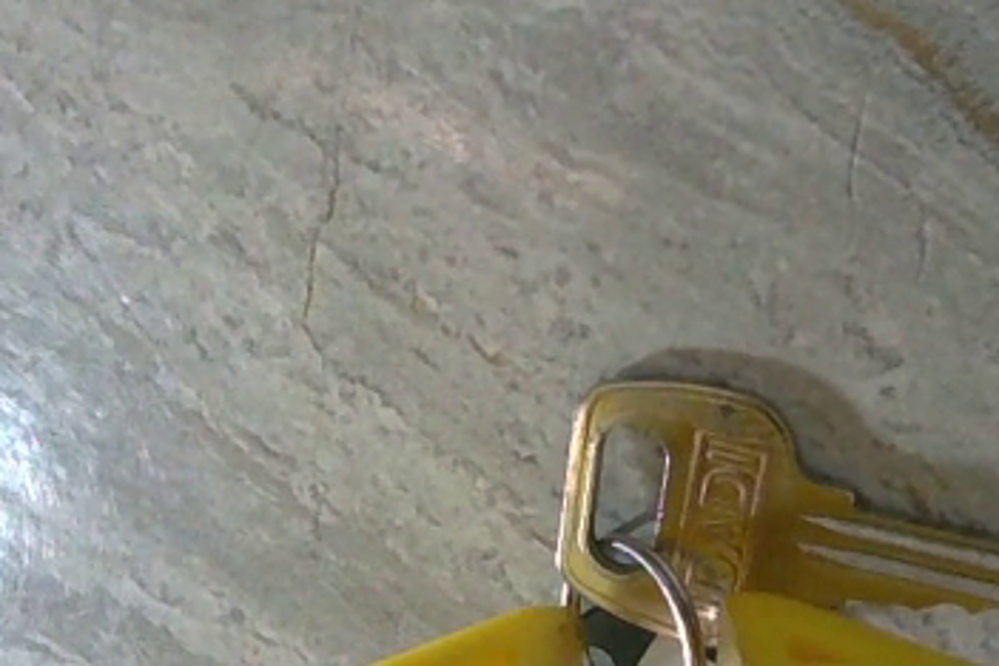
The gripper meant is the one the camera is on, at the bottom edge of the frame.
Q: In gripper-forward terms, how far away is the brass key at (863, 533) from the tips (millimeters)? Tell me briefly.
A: Close to 5 mm.
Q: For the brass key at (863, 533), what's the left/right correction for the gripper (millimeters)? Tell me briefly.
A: Should be 18 mm right.
